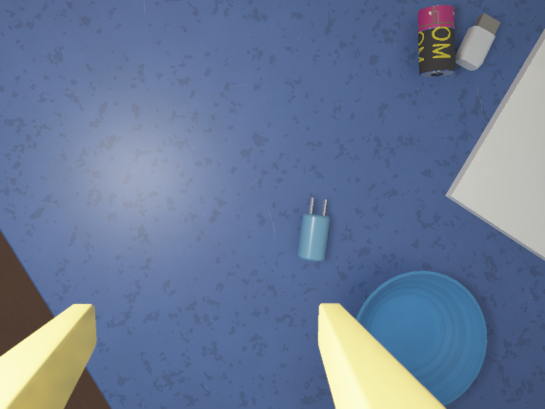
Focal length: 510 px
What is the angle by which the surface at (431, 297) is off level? approx. 33°
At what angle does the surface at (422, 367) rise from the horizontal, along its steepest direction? approx. 30°
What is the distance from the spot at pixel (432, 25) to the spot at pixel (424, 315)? approx. 28.1cm
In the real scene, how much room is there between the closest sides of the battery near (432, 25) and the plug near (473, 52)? approx. 0.9cm
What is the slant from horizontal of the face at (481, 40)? approx. 0°
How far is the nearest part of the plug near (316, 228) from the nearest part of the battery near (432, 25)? approx. 15.1cm
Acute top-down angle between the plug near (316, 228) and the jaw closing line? approx. 83°
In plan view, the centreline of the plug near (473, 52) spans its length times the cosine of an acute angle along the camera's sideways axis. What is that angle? approx. 63°
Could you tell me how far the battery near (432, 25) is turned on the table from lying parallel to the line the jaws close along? approx. 88°
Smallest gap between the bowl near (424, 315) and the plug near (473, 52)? approx. 20.2cm
